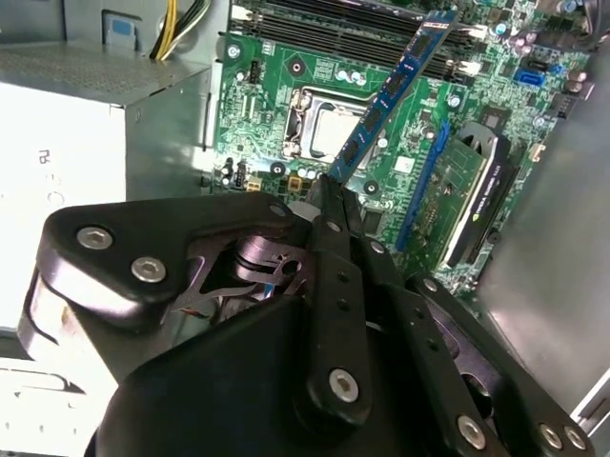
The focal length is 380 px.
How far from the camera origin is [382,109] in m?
0.17

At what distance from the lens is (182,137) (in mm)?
224

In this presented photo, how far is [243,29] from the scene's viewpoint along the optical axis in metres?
0.24

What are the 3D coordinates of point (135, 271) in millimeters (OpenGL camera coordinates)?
(-32, -9, -71)

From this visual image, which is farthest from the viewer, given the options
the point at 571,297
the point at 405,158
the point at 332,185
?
the point at 405,158

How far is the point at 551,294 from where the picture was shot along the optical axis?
25.9 cm

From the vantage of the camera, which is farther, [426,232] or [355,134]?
[426,232]

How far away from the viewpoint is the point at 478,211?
9.12 inches

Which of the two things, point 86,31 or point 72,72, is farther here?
point 86,31

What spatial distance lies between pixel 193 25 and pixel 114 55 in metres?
0.05

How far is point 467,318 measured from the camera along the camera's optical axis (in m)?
0.11

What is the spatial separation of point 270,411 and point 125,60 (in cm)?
22.7

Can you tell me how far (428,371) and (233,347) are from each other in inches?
1.54

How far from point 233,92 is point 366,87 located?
3.65 inches

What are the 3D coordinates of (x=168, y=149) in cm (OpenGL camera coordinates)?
(-7.1, 4.0, -19.6)

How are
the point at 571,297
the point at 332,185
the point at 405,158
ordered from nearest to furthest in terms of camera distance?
the point at 332,185, the point at 571,297, the point at 405,158

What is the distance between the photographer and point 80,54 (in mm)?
210

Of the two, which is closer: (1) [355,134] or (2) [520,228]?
(1) [355,134]

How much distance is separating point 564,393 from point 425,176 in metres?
0.17

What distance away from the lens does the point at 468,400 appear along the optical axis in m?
0.07

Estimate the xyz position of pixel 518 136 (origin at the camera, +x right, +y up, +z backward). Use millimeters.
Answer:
(160, 67, -279)

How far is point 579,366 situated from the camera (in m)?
0.23

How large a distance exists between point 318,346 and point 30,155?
0.13m
